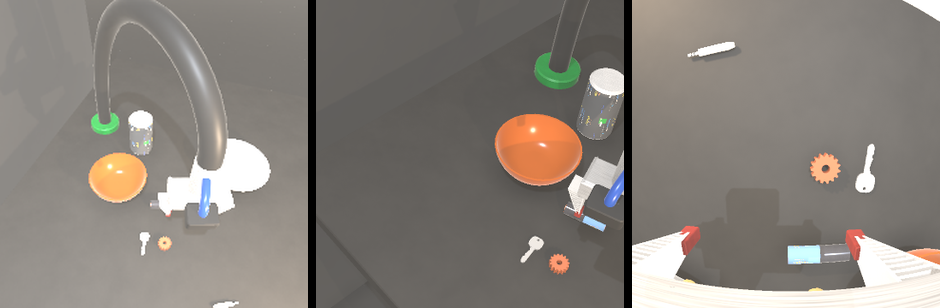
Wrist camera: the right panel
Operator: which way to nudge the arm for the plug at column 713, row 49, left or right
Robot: left
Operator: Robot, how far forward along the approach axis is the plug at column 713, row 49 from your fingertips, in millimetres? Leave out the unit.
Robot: 106
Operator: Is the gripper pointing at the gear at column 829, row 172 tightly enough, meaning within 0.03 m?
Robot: no
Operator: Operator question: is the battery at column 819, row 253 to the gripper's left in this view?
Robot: no
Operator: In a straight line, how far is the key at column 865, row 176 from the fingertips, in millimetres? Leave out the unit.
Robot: 148
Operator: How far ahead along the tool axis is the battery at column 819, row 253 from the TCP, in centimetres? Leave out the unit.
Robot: 10.0
